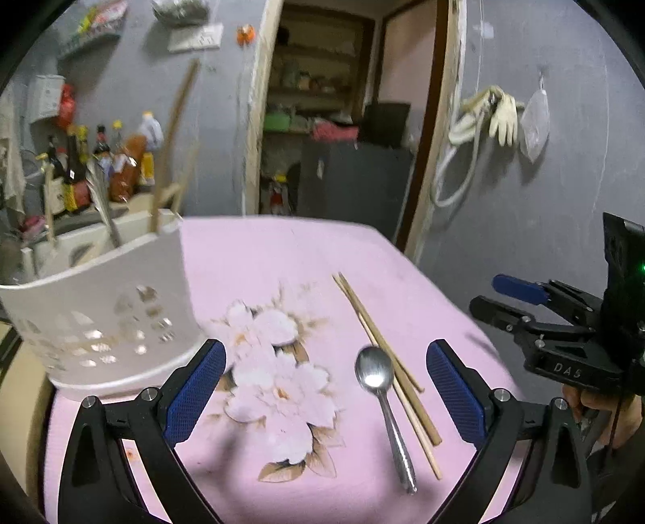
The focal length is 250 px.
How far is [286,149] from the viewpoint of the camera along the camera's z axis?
186.3 centimetres

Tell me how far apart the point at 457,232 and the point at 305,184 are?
3.129ft

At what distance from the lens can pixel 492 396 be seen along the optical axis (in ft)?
0.202

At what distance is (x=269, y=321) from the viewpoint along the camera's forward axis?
0.250 meters

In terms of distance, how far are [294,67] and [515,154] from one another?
177.2 centimetres

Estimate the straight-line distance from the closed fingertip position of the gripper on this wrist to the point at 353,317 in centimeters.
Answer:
15.0

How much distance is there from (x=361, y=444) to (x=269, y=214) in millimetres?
1758

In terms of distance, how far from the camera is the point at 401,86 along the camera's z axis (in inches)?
47.87

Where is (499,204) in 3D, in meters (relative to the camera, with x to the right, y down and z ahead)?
(0.639, -0.245, 0.714)

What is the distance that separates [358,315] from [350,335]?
0.034m

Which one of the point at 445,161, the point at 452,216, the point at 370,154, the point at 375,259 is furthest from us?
the point at 370,154

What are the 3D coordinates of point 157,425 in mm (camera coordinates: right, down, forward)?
(-49, 46, 50)

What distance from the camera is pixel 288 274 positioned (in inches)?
12.77

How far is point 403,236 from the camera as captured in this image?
1137 millimetres

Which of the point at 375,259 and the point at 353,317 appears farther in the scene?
the point at 375,259

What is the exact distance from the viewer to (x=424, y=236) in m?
1.041

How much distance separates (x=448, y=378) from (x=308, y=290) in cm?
23.3

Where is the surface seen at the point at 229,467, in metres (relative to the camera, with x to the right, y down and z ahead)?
(-0.065, 0.133, 0.120)

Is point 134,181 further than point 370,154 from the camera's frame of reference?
No

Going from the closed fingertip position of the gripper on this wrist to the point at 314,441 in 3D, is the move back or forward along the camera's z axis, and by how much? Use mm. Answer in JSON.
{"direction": "forward", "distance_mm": 20}

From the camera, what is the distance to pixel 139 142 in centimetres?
48.3

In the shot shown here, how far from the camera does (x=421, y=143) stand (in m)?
0.923

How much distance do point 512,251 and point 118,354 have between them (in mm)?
983

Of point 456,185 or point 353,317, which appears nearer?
point 353,317

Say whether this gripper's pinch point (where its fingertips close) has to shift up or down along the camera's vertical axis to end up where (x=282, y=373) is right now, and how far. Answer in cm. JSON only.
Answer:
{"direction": "down", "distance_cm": 5.3}

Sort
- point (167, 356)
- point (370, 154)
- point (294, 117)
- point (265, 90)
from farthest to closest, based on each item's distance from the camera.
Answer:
point (294, 117) → point (370, 154) → point (265, 90) → point (167, 356)

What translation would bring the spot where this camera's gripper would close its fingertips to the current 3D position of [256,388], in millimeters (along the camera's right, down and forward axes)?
(-55, 60, 50)
